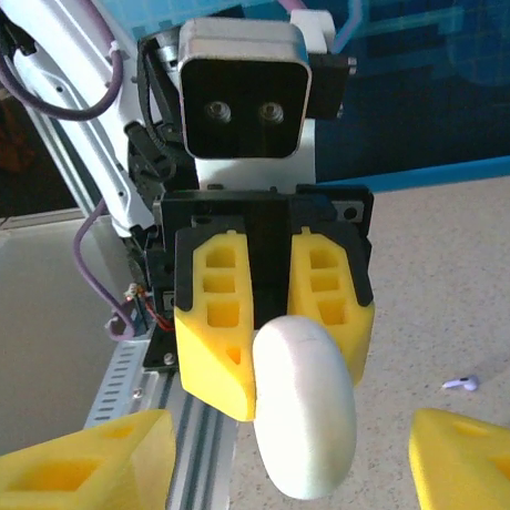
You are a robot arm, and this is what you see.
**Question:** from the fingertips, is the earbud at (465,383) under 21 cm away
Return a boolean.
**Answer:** false

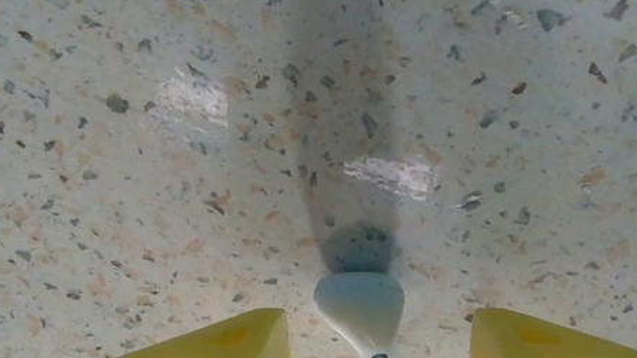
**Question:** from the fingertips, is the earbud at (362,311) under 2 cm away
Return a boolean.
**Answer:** true

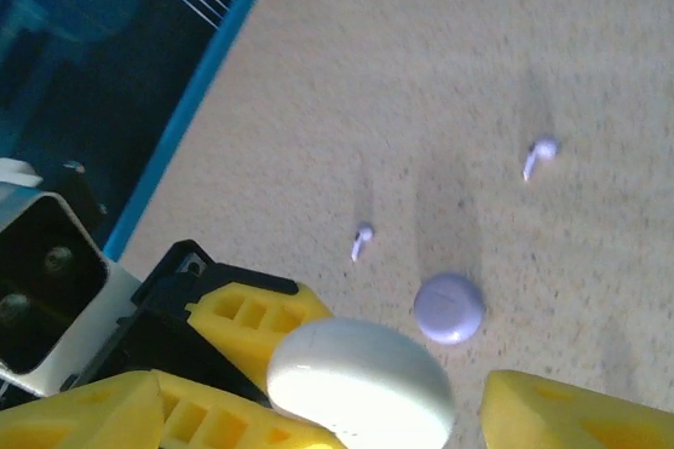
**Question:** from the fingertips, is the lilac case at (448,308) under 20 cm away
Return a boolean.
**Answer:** false

